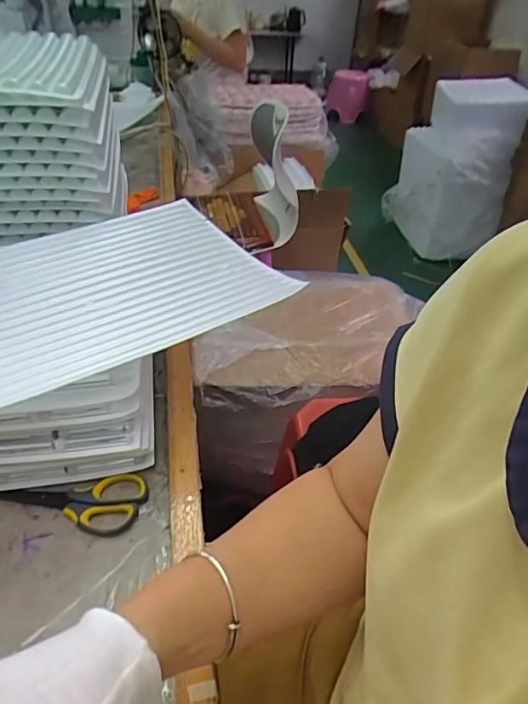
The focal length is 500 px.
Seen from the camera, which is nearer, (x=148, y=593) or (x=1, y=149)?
(x=148, y=593)

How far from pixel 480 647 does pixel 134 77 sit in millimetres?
1851

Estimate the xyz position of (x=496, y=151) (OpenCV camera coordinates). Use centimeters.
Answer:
(93.8, -81.0, 200.6)

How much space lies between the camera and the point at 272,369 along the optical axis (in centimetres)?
96.6

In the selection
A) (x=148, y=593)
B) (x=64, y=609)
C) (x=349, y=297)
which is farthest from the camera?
(x=349, y=297)

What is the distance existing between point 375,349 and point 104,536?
695 mm

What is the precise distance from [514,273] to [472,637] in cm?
15.9

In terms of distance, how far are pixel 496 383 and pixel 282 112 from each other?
1436mm

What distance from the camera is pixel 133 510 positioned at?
0.47 m

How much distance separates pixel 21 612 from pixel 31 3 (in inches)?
42.51

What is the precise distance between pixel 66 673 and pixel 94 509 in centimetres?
25.6

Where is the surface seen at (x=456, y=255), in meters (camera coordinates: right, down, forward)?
(0.892, -0.449, 2.306)

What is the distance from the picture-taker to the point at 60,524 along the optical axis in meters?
0.46

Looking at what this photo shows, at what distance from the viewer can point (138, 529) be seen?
0.46 m

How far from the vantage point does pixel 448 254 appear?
2318 mm

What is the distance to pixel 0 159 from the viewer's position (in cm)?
67.1

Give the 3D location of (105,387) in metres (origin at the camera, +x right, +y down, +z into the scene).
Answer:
(-0.154, 0.034, 0.481)

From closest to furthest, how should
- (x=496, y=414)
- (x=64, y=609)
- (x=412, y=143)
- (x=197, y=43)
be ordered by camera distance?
(x=496, y=414), (x=64, y=609), (x=197, y=43), (x=412, y=143)

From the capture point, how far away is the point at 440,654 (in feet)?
0.74

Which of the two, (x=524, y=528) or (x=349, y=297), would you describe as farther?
(x=349, y=297)

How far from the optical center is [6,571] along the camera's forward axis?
427 millimetres

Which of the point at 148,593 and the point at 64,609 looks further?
the point at 64,609

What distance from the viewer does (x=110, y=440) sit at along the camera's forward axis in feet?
1.57
